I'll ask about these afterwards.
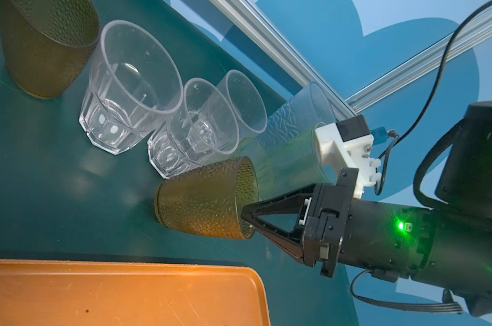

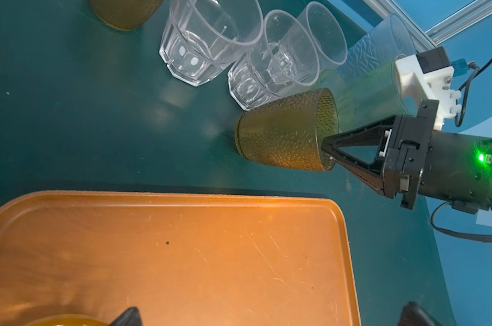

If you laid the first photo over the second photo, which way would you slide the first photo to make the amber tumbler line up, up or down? up
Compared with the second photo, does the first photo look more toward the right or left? right
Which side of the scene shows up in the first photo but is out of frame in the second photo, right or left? right
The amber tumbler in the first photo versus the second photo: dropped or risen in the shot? dropped
